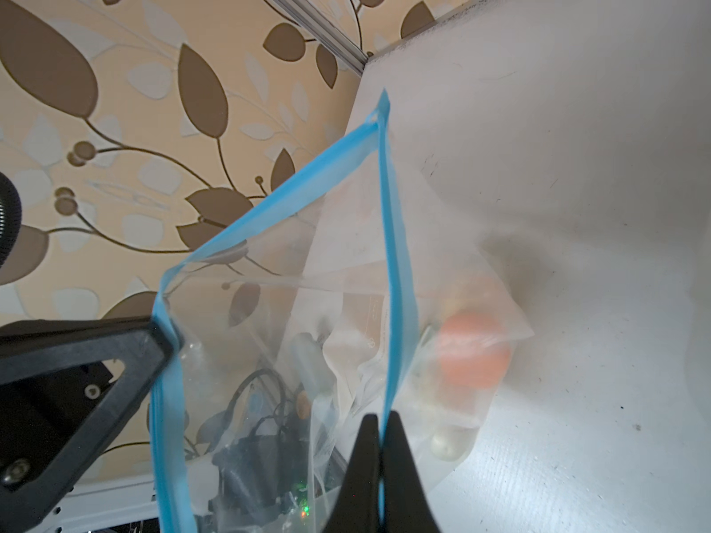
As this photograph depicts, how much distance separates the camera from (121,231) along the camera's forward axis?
1.912 ft

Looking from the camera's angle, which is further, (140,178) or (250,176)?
(250,176)

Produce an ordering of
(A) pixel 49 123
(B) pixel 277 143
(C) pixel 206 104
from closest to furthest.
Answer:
(A) pixel 49 123 < (C) pixel 206 104 < (B) pixel 277 143

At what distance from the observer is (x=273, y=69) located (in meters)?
0.671

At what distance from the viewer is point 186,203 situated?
629 mm

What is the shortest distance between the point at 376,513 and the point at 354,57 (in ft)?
2.823

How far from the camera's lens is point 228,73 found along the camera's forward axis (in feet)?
2.057

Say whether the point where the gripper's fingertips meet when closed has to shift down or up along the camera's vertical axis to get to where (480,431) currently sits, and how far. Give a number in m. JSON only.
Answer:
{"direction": "down", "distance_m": 0.116}

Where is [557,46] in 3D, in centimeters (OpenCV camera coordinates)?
(24.3, -24.7, 33.1)

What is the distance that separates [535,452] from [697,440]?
0.114 m

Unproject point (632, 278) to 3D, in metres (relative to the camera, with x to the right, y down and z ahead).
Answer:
(0.236, 0.010, 0.234)

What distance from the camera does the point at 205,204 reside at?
648 mm

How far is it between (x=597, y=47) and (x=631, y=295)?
255mm

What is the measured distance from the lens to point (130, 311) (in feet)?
2.007

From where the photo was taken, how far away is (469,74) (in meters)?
0.435

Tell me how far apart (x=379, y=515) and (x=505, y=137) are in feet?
1.326

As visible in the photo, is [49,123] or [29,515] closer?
[29,515]

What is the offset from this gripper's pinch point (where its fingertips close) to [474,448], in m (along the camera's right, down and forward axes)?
(0.119, 0.133, 0.214)

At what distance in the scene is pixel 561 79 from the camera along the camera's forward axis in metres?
0.318

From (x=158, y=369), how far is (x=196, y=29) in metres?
0.688

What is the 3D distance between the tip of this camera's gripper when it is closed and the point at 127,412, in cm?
10.1

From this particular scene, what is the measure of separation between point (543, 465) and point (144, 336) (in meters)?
0.318

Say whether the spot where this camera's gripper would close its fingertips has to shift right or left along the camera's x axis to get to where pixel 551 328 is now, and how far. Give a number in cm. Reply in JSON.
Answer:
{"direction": "right", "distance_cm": 18.3}

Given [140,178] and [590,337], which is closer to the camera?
[590,337]

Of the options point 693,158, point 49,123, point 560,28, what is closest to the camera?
point 693,158

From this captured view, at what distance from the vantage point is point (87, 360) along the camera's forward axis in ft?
0.397

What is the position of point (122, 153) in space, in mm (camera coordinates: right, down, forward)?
(-410, -188, 563)
